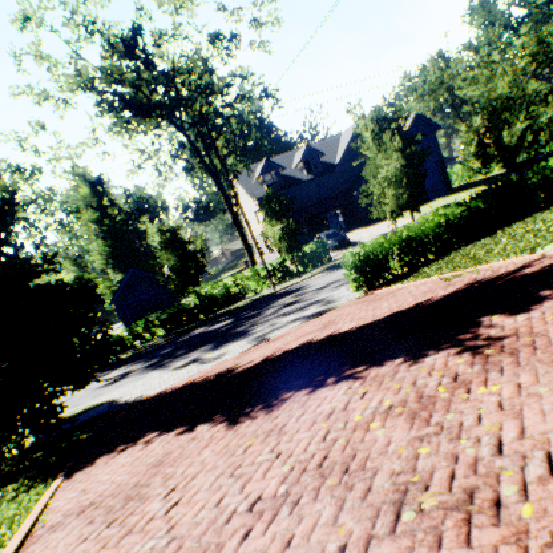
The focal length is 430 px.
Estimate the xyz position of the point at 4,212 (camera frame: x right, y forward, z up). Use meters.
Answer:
(-7.09, 12.22, 1.62)

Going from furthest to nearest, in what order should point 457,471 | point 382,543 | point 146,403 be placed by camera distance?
point 146,403, point 457,471, point 382,543

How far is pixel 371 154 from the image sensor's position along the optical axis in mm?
20238

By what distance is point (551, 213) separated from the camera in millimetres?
14641

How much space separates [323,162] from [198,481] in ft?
161

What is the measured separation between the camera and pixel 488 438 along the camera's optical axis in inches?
125

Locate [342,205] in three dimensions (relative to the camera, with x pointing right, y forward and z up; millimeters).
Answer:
(7835, 50018, 8076)

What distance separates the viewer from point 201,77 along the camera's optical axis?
29.3m

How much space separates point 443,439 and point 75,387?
11700 mm

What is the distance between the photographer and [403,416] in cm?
413

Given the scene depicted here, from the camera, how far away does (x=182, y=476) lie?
5.14 m

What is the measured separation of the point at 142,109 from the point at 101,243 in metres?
41.1

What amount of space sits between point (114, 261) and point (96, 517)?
68165 millimetres

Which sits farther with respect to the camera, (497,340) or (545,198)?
(545,198)

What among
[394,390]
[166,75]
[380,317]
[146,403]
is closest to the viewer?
[394,390]

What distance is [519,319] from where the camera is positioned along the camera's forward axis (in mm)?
5342

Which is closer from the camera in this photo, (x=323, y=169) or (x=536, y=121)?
(x=536, y=121)

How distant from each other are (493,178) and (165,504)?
4919 centimetres

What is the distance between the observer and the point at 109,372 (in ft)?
77.3

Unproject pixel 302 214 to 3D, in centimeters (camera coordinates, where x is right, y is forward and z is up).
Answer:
(305, 4771, 661)

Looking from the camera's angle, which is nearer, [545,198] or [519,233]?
[519,233]

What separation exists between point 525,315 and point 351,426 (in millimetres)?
2908

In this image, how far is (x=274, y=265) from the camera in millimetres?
32793
